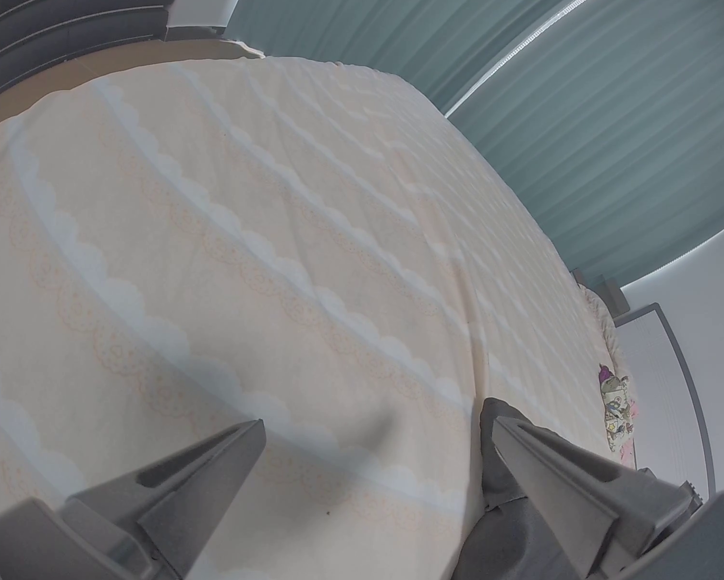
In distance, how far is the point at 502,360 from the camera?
0.811 feet

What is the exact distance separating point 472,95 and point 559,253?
47.03 inches

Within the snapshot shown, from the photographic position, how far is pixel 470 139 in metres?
1.231

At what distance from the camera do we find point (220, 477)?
60 millimetres

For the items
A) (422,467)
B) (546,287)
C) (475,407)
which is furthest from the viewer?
(546,287)

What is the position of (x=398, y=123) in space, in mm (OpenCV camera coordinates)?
(68, -327, 435)

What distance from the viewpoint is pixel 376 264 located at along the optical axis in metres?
0.199

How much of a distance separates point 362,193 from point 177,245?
0.557 feet

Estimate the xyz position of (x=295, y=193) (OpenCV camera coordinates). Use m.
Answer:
(-0.052, -0.075, 0.185)

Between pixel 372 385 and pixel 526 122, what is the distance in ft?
5.222

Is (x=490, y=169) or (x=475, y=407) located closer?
(x=475, y=407)

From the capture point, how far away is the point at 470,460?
15.5 cm

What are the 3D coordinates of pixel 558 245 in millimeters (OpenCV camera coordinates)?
(1351, -326, 1424)

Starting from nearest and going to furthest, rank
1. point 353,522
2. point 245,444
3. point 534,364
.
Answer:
point 245,444 → point 353,522 → point 534,364

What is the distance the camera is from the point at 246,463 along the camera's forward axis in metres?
0.076

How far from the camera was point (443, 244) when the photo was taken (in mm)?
278

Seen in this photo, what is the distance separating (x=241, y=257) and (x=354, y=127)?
265 mm

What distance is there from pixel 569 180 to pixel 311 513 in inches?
70.84

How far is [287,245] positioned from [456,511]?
0.708 feet

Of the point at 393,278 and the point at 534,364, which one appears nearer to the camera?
the point at 393,278

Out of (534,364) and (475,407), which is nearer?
(475,407)

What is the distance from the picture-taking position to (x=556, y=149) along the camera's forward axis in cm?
105.9

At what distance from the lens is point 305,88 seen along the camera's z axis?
0.282m
